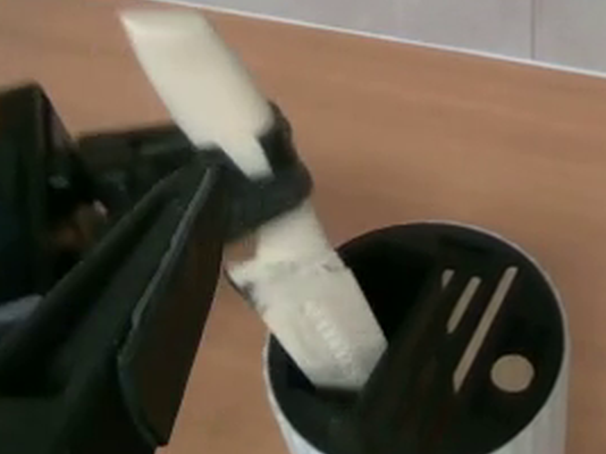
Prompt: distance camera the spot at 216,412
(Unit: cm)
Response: It's roughly 59.7 cm from the lens.

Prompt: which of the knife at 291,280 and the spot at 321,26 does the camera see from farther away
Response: I think the spot at 321,26.

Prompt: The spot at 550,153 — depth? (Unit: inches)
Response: Somewhere near 27.8 in.

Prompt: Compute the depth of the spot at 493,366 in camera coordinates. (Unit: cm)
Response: Around 34.0 cm.

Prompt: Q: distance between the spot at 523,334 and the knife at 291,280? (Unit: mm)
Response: Just about 115 mm.

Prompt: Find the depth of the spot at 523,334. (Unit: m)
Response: 0.342 m or so.

